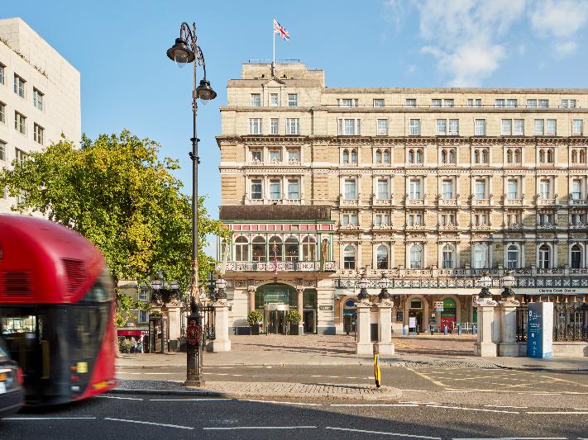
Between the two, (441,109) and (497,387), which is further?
(441,109)

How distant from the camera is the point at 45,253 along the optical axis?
1190 cm

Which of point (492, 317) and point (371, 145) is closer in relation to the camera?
point (492, 317)

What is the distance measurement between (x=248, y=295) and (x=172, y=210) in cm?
2229

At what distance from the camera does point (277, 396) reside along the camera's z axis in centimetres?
1550

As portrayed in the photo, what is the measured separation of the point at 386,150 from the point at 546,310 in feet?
107

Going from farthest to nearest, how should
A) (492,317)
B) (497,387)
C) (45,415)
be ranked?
(492,317), (497,387), (45,415)

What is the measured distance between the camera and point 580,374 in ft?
74.0

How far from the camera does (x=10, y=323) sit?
39.6ft

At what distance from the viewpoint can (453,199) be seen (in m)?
57.0

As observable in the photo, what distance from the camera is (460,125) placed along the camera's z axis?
57.8 m

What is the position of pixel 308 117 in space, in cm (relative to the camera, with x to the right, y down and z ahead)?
(149, -1029, 5715)

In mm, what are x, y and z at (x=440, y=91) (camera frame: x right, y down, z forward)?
(15432, -13605, 60305)

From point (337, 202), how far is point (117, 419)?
45.2 metres

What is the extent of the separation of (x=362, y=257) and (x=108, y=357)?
44.4m

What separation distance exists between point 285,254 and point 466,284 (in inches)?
690

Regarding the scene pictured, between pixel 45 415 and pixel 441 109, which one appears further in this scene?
pixel 441 109

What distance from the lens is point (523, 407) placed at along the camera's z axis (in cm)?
1445

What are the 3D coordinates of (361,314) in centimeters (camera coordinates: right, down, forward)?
(342, 476, 2881)

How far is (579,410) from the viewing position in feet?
46.2

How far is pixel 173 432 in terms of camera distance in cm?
1145

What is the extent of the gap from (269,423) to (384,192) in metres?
46.7

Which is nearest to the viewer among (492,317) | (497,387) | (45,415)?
(45,415)
